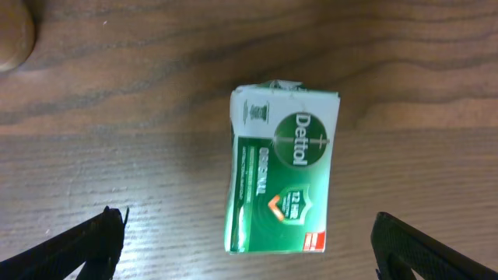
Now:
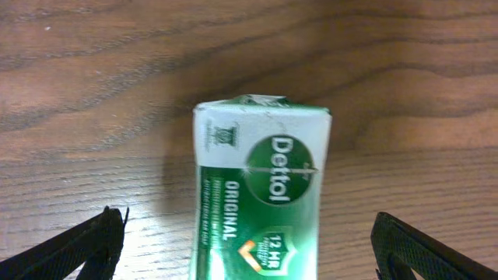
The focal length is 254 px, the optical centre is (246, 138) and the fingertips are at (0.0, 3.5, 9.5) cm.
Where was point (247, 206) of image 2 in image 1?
[275, 168]
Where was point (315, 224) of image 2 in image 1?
[326, 183]
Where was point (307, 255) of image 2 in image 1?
[320, 208]
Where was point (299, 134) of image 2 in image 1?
[316, 112]
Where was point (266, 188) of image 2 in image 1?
[290, 154]
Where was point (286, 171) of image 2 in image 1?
[306, 141]
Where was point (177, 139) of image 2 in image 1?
[210, 117]
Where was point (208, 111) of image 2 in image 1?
[245, 93]
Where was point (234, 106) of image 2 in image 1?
[265, 89]
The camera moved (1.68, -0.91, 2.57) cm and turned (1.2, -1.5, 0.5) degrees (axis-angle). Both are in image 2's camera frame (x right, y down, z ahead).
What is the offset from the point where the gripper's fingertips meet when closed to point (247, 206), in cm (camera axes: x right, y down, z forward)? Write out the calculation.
In image 1: (275, 168)
Lens distortion: small
Corrected for the turn = (275, 168) rotated by (-1.2, 1.5, -0.5) degrees = (282, 173)
Shift in x = 282 − 247 = 35 px
Pixels from centre = 282 − 246 = 36 px
Depth = (focal length × move right − pixels from centre × move ahead) ÷ shift = (254 × 1.68 − 36 × 2.57) ÷ 35 = (426.72 − 92.52) ÷ 35 = 334.2 ÷ 35 = 9.5 cm
Right of the camera = (x − centre x) × depth ÷ focal length = (247 − 246) × 9.5 ÷ 254 = 0.0 cm
Down from the camera = (y − centre y) × depth ÷ focal length = (206 − 138) × 9.5 ÷ 254 = 2.5 cm
Offset = (right, down, depth) − fingertips = (0.0, 2.5, 9.5) − (0.0, 3.5, 9.5) = (0.0, -1.0, 0.0) cm
Between the fingers? yes
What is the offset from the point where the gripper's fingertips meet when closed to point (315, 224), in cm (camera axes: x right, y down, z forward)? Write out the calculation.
In image 1: (326, 183)
Lens distortion: small
Corrected for the turn = (326, 183) rotated by (-1.2, 1.5, -0.5) degrees = (334, 188)
Shift in y = 188 − 224 = -36 px
Pixels from centre = 188 − 138 = 50 px
Depth = (focal length × move down − pixels from centre × move ahead) ÷ shift = (254 × (-0.91) − 50 × 2.57) ÷ (-36) = (-231.14 − 128.5) ÷ (-36) = -359.64 ÷ (-36) = 10.0 cm
Right of the camera = (x − centre x) × depth ÷ focal length = (315 − 246) × 10.0 ÷ 254 = 2.7 cm
Down from the camera = (y − centre y) × depth ÷ focal length = (224 − 138) × 10.0 ÷ 254 = 3.4 cm
Offset = (right, down, depth) − fingertips = (2.7, 3.4, 10.0) − (0.0, 3.5, 9.5) = (2.7, -0.1, 0.5) cm
Between the fingers? maybe
